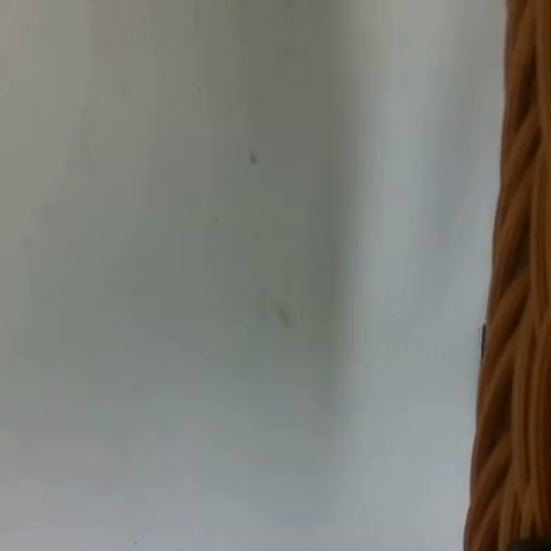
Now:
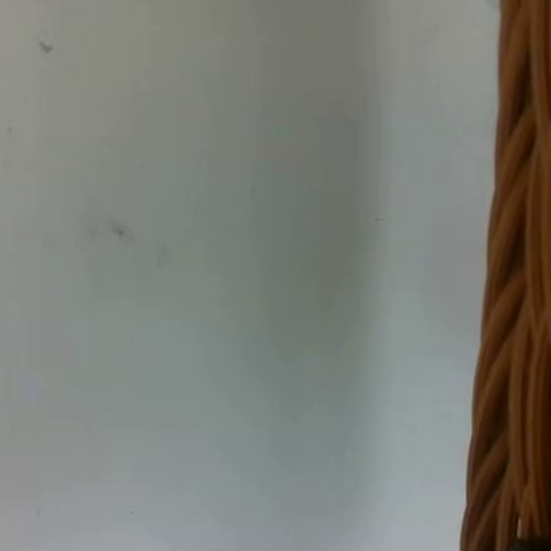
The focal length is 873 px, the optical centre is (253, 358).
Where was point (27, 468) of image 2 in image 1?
[184, 510]
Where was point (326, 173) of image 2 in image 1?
[450, 288]
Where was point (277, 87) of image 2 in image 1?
[423, 212]
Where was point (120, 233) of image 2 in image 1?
[287, 317]
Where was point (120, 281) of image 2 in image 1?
[280, 358]
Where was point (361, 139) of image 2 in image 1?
[481, 263]
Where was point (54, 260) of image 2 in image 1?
[234, 333]
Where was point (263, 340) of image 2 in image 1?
[381, 425]
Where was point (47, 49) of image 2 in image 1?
[259, 159]
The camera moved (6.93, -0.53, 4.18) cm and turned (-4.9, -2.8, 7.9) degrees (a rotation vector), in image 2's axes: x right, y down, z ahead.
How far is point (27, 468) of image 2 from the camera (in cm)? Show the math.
Match in image 1: (184, 510)
Lens distortion: small
Without the rotation = (184, 510) rotated by (4.9, 2.8, -7.9) degrees = (243, 439)
Parallax in x = 243 - 27 = 216 px
Pixels from centre = 243 - 253 = -10 px
Depth = (focal length * move right - pixels from centre * move ahead) / parallax = (873 * 6.93 - (-10) * 4.18) / 216 = (6049.89 - (-41.8)) / 216 = 6091.69 / 216 = 28.2 cm
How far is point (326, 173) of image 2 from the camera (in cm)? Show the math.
Match in image 1: (450, 288)
Lens distortion: small
Without the rotation = (450, 288) rotated by (4.9, 2.8, -7.9) degrees = (481, 181)
Parallax in x = 481 - 326 = 155 px
Pixels from centre = 481 - 253 = 228 px
Depth = (focal length * move right - pixels from centre * move ahead) / parallax = (873 * 6.93 - 228 * 4.18) / 155 = (6049.89 - 953.04) / 155 = 5096.85 / 155 = 32.9 cm
